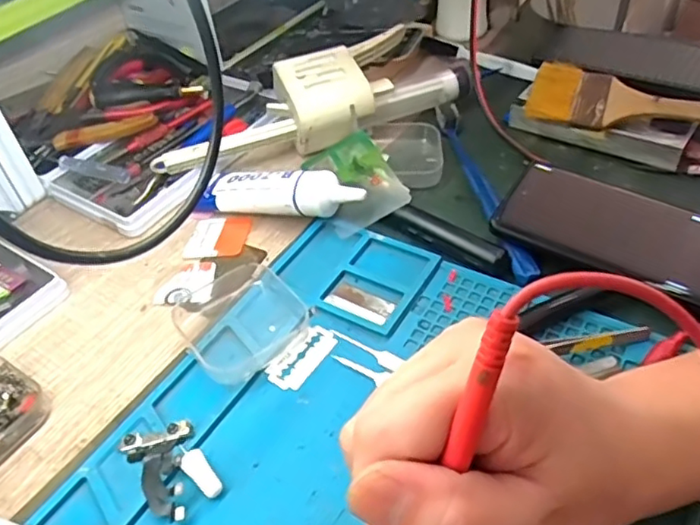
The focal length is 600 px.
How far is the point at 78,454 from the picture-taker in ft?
0.974

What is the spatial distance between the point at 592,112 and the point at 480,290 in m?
0.170

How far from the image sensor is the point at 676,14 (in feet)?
6.365

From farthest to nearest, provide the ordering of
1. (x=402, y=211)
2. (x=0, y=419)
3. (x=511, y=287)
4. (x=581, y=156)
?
(x=581, y=156) > (x=402, y=211) > (x=511, y=287) > (x=0, y=419)

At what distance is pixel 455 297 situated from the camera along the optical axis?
347mm

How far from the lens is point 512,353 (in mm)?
174

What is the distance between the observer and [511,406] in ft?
0.551

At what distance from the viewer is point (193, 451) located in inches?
11.01

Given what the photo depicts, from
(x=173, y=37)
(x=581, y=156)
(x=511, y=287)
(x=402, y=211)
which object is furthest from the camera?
(x=173, y=37)

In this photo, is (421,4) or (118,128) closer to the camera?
(118,128)

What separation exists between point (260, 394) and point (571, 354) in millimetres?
161

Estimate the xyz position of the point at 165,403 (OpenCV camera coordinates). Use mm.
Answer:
(-94, 72, 306)

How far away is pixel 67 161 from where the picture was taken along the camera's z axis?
447 millimetres

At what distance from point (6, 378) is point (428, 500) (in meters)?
0.258

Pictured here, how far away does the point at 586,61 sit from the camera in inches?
22.35

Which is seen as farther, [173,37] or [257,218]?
[173,37]

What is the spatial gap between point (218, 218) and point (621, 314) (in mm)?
264

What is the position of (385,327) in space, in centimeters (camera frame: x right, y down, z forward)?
(1.9, 3.6, 32.9)

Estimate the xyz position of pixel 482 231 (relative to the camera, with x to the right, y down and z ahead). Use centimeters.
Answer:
(8.2, -1.9, 37.0)

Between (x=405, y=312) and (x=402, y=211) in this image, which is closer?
(x=405, y=312)

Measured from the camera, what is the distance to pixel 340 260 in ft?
1.217

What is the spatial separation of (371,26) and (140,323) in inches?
14.55

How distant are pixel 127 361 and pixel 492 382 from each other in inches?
9.70
